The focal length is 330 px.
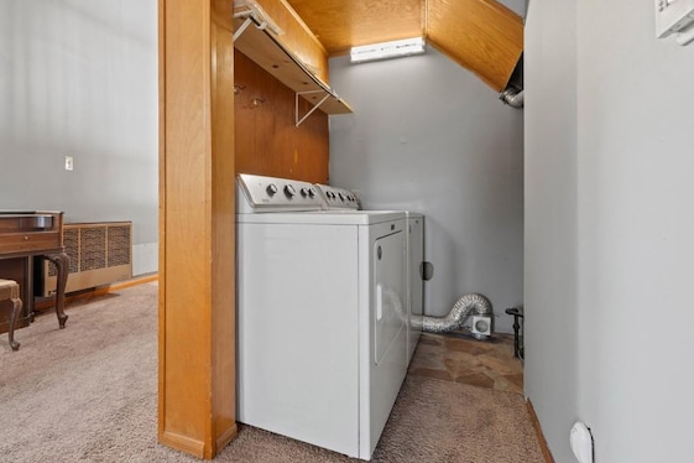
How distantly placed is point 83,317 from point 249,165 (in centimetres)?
222

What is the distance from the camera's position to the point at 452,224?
2.80m

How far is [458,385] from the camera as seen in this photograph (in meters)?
1.83

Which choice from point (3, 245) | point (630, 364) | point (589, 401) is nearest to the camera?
point (630, 364)

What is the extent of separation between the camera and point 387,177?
2939 mm

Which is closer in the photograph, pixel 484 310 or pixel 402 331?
pixel 402 331

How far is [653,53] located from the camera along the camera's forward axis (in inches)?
24.4

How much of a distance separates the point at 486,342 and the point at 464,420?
108 centimetres

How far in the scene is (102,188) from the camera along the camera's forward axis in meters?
3.33

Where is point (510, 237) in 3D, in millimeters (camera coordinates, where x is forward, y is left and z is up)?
(2676, -1291, -38)

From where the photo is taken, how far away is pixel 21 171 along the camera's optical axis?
2.64 m

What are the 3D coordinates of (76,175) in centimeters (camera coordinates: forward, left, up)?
(307, 269, 56)

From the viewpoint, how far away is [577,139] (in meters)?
0.98

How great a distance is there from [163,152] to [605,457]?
1.61m

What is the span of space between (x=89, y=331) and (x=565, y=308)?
3000mm

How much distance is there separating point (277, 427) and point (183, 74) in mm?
1443

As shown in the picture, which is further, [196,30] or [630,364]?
[196,30]

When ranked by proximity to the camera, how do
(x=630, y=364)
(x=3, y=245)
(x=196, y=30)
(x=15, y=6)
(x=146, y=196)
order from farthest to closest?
(x=146, y=196)
(x=15, y=6)
(x=3, y=245)
(x=196, y=30)
(x=630, y=364)

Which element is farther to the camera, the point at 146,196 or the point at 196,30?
the point at 146,196

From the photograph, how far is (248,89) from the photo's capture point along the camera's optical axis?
1.77 m

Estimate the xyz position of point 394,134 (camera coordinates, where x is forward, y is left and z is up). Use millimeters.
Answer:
(2899, -410, 871)

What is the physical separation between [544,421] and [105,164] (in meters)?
4.19

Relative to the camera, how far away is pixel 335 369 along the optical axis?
1.24 m
